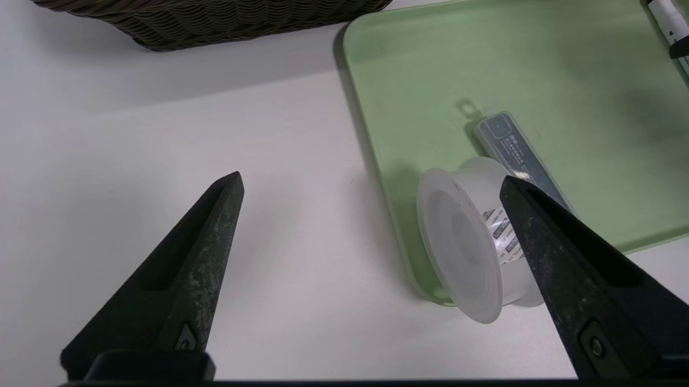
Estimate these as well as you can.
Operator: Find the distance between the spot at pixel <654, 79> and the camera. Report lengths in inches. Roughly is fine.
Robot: I'd estimate 14 in.
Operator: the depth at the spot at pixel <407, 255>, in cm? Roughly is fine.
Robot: About 28 cm from the camera.
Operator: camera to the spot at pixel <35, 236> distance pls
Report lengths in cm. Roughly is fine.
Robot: The camera is 26 cm from the spot at pixel <35, 236>.
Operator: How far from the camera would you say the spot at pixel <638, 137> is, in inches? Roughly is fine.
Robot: The depth is 13 in.
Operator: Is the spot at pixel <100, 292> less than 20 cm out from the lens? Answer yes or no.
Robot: no
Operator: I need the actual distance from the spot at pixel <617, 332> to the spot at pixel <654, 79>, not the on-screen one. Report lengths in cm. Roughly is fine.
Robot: Around 40 cm, point to point.
